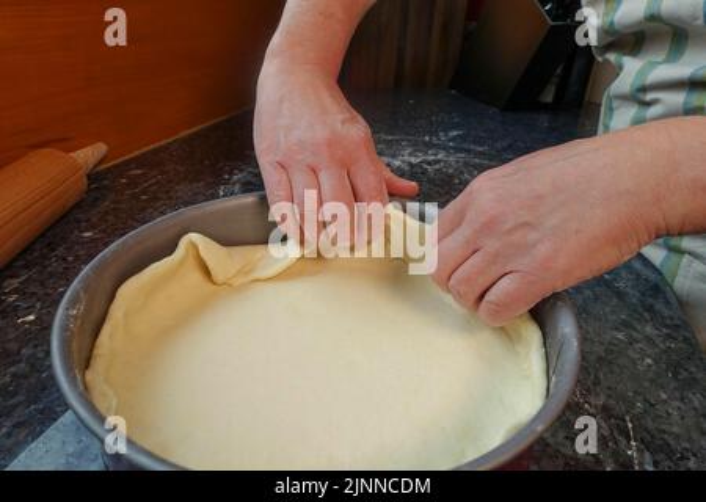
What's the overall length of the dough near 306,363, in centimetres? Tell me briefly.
close to 22.6 cm
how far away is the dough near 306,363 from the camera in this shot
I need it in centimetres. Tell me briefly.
Close to 43.7 cm.
